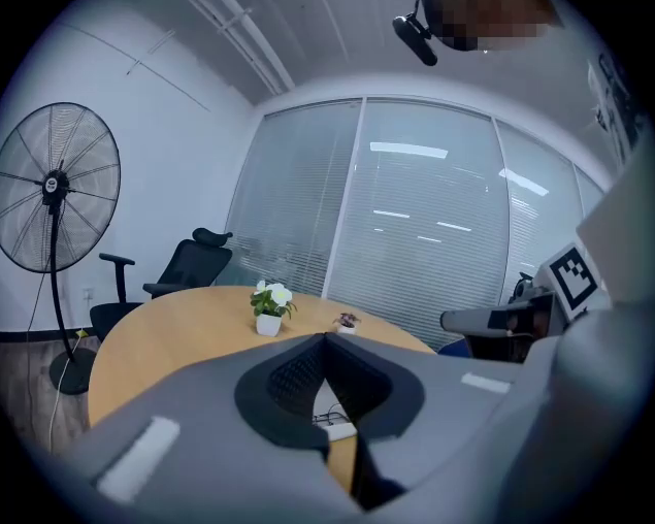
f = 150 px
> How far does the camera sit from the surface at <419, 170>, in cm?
83.7 cm
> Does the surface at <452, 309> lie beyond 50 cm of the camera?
yep
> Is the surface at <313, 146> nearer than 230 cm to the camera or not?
yep
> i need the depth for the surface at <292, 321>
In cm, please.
53.8 cm
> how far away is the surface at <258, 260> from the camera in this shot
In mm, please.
1174 mm
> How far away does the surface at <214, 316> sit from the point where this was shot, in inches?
15.8 in
